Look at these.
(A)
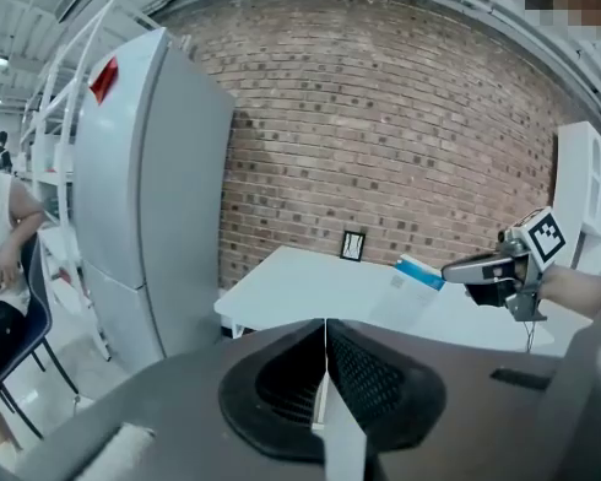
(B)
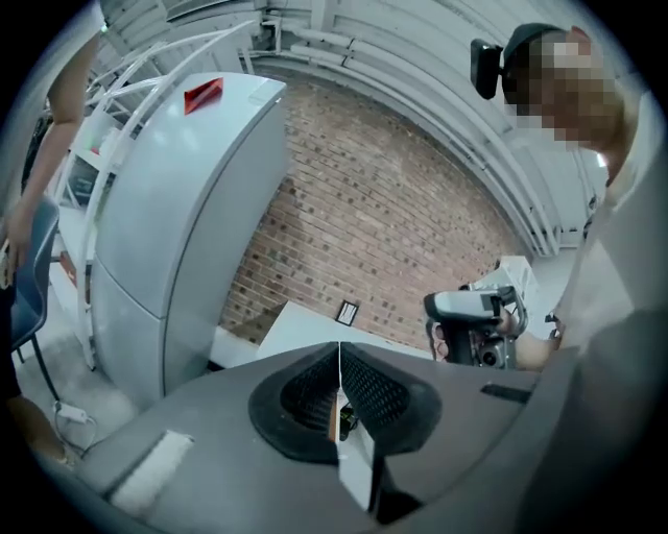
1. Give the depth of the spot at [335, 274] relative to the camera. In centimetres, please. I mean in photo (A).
Around 78.6 centimetres
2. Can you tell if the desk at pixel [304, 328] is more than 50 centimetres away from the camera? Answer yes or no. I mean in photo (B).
Yes
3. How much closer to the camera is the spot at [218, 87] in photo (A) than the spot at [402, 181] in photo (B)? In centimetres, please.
39.8 centimetres
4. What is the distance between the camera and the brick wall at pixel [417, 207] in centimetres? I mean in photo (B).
Around 110.6 centimetres
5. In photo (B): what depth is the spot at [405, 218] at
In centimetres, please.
Around 108.9 centimetres
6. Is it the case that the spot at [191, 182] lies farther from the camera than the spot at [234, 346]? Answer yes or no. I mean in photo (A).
Yes
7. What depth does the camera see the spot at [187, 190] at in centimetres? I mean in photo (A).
Around 71.8 centimetres
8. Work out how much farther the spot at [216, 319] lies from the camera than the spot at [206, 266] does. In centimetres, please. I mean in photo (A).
Around 17.7 centimetres
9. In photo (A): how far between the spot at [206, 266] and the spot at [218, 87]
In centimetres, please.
Around 89.7 centimetres
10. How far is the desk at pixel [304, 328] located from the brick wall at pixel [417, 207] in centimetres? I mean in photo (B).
Around 114.5 centimetres
